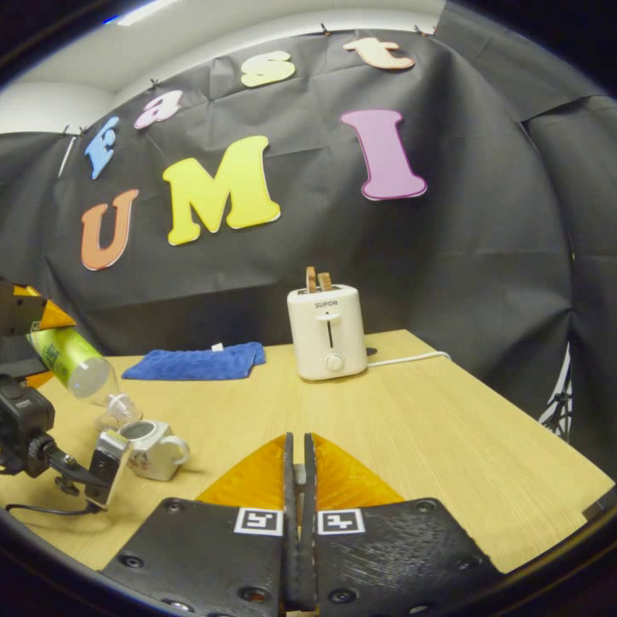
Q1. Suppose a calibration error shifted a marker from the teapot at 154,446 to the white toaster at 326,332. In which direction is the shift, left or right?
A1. right

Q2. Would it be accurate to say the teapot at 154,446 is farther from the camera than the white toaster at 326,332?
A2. no

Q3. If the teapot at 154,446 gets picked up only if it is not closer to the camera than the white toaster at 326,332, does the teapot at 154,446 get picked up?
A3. no

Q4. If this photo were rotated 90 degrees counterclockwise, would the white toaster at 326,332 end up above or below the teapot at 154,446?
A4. above

